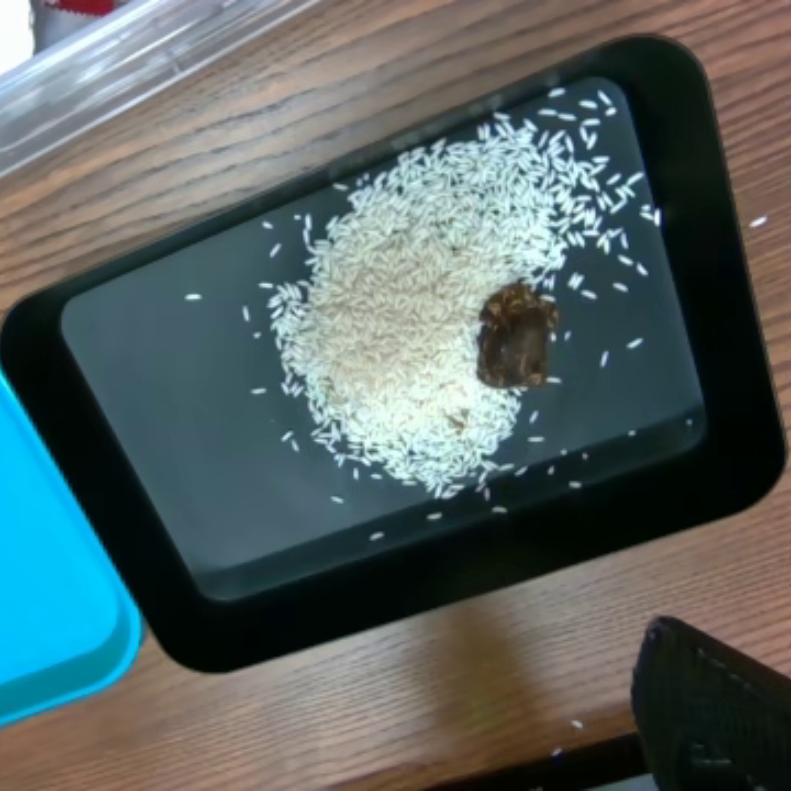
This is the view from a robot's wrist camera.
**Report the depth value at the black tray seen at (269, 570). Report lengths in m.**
0.350 m

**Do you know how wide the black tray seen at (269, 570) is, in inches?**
7.7 in

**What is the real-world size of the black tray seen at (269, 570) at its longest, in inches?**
11.2 in

